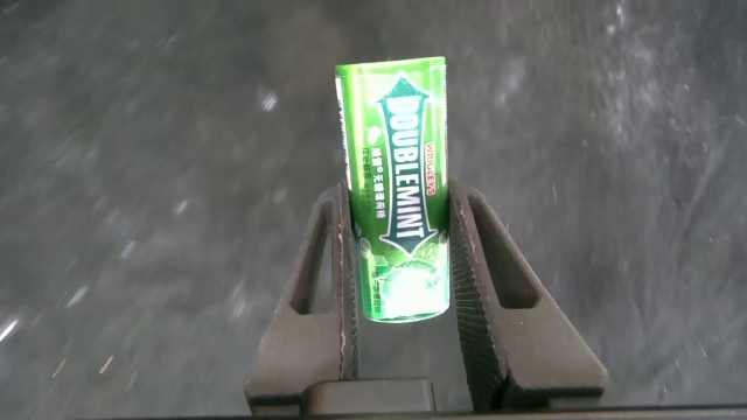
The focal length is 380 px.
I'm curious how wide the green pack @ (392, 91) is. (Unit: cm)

2.8cm

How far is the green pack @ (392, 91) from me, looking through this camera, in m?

0.097m

